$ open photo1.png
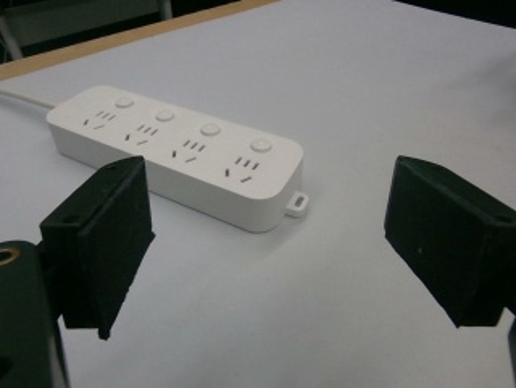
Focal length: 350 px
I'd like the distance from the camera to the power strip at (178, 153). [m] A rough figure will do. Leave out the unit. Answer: 0.24
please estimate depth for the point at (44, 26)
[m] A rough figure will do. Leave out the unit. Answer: 1.51
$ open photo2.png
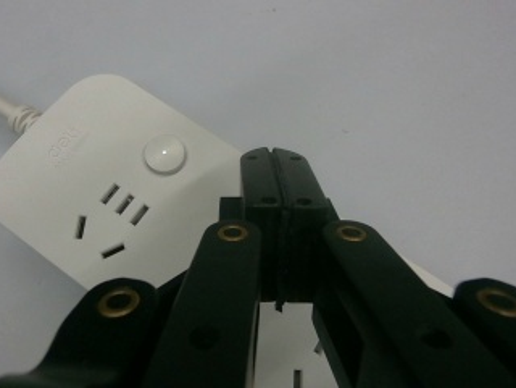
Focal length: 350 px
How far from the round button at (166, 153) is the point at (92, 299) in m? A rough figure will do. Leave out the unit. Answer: 0.07
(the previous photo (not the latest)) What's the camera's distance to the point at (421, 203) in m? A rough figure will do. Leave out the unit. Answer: 0.09
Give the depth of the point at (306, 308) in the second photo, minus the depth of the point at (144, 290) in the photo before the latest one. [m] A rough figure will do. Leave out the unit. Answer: -0.09
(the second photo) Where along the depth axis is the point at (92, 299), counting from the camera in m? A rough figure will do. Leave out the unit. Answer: 0.06
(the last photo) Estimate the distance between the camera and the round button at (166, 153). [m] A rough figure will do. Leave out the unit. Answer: 0.12
